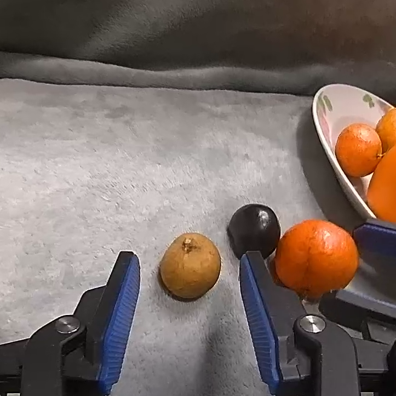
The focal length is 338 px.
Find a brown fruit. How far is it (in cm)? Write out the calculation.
Position in the image: (190, 266)
Edge pixels: (166, 291), (213, 243)
Size in pixels = √((213 − 166)² + (291 − 243)²) = 67 px
Real size ≈ 2.8 cm
Distance from the camera = focal length × real size / size in pixels = 338 × 2.8 / 67 = 14.1 cm
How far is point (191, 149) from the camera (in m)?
0.194
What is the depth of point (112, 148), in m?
0.176
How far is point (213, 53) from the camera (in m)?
0.234
